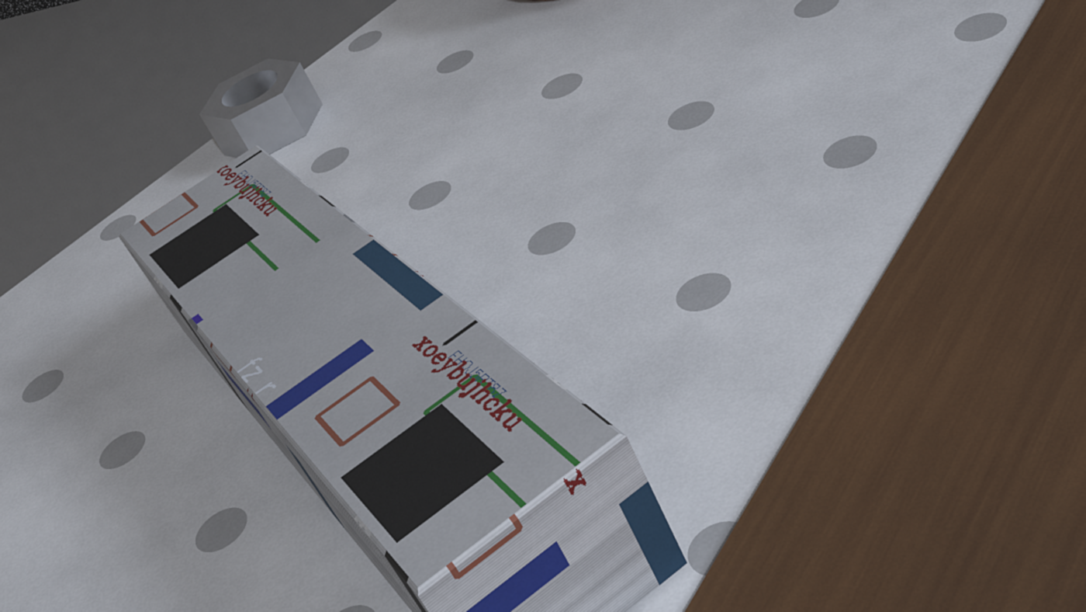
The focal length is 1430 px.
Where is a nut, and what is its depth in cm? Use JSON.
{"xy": [261, 108], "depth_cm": 45.8}
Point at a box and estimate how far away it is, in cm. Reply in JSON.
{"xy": [404, 405], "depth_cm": 27.5}
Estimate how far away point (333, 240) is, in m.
0.334
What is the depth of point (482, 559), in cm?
24.0
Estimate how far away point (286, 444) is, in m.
0.299
